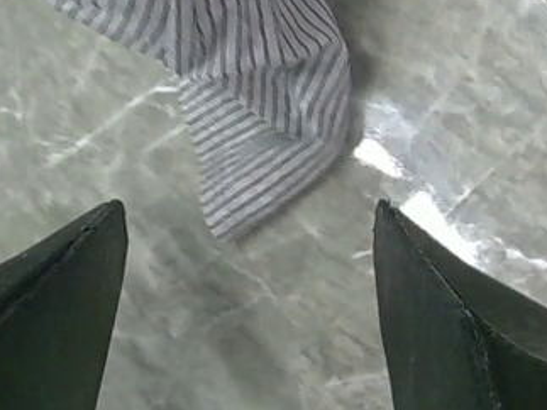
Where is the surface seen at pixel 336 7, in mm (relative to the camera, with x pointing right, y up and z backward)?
(30, 95, -312)

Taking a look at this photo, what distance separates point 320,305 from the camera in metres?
0.33

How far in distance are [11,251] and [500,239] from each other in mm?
330

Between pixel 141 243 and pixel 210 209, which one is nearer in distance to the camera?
pixel 210 209

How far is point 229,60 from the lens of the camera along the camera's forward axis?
0.892 feet

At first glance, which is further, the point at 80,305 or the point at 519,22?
the point at 519,22

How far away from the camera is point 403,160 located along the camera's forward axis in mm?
298

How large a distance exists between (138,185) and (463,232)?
0.19m

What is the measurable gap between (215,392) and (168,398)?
3.5 centimetres

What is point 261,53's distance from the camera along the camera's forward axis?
276 mm

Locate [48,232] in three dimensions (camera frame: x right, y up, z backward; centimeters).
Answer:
(-14.7, -1.8, -43.7)

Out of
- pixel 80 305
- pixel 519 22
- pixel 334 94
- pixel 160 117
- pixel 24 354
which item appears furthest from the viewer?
pixel 160 117

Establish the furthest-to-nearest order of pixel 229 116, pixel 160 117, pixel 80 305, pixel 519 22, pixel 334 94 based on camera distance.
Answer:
1. pixel 160 117
2. pixel 229 116
3. pixel 334 94
4. pixel 519 22
5. pixel 80 305

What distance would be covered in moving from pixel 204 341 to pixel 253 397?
0.04m

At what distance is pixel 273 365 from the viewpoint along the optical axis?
0.34 meters

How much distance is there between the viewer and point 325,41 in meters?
0.29

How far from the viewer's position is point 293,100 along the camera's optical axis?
0.997 ft

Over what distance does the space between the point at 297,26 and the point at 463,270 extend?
0.20 meters

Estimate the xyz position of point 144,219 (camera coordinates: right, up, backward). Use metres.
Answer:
(-0.074, -0.008, -0.388)

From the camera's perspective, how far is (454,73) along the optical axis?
0.927 ft

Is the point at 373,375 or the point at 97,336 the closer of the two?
the point at 97,336

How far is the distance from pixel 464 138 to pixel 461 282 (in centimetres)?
19.4

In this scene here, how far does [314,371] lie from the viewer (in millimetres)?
330
